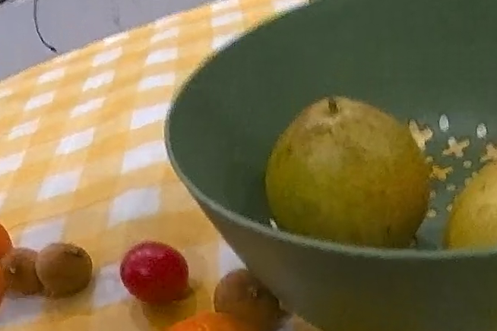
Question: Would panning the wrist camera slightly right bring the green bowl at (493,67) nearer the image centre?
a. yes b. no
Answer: a

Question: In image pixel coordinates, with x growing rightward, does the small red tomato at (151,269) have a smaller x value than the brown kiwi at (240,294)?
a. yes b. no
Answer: a

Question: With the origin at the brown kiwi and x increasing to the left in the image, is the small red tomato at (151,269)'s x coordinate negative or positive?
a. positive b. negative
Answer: a

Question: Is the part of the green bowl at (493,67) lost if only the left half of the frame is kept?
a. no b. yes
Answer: b

